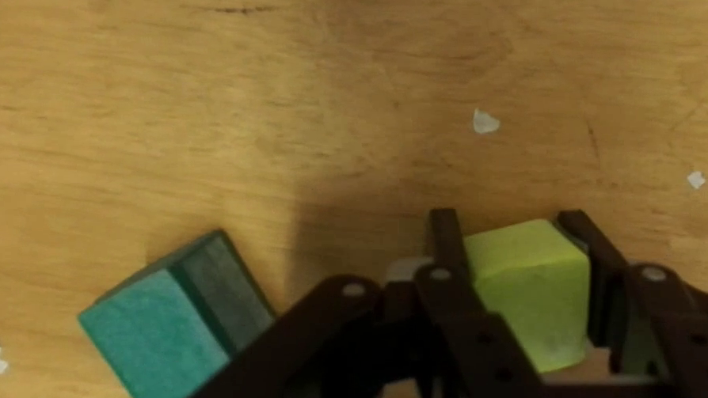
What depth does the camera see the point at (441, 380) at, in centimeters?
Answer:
9.9 cm, roughly.
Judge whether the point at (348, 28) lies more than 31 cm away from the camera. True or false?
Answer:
false
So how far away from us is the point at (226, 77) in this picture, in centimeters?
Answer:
Maybe 17.0 cm.
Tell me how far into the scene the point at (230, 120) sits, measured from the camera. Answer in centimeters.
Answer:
I'd estimate 17.2 cm.
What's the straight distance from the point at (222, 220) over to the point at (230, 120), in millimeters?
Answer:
Straight line: 30 mm.
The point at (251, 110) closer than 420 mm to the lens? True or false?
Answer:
true
